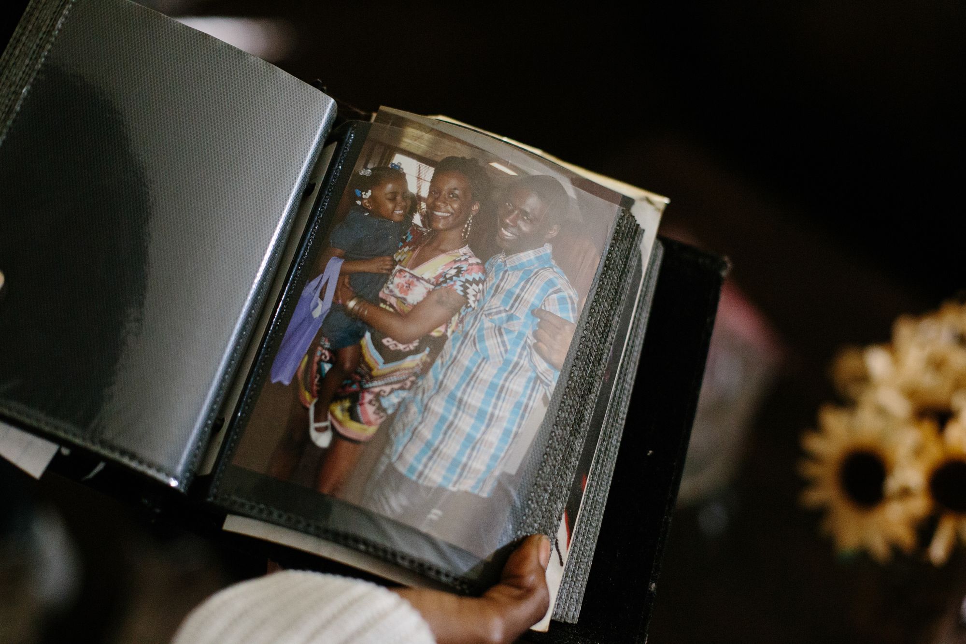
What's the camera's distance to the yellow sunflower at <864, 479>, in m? 0.434
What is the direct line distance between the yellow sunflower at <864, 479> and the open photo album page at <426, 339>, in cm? 28.9
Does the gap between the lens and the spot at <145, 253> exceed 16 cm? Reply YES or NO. YES
